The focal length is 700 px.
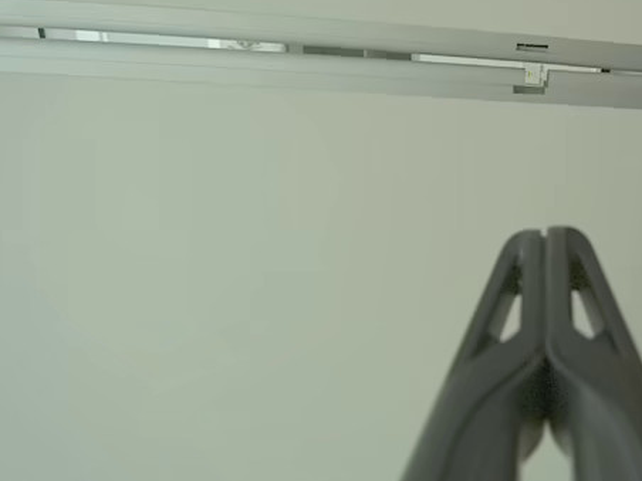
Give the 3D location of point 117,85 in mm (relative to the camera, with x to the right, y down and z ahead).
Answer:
(-204, -163, 795)

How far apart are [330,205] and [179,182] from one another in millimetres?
163

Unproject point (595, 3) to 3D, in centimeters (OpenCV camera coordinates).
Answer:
(27.4, -24.4, 66.1)

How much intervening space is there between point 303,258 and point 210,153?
0.16m

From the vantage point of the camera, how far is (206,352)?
36.93 inches

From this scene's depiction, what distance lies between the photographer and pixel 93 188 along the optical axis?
0.86 m

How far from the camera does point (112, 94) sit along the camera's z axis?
0.80 m

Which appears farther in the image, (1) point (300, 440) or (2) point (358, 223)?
(1) point (300, 440)

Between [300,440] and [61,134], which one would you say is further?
[300,440]

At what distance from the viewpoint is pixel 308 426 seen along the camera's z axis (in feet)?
3.19

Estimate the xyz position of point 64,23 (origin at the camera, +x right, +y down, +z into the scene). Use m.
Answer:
(-0.250, -0.220, 0.775)

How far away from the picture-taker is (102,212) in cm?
86.9

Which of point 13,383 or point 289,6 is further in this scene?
point 13,383

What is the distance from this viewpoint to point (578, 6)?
66.7 cm

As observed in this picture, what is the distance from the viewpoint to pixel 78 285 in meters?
0.92

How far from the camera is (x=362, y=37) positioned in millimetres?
729

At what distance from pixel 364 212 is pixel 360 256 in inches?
2.26

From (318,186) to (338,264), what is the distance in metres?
0.10

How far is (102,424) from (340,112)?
1.745 ft

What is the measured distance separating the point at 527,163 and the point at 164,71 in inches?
15.53

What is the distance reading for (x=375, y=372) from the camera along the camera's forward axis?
0.92 m
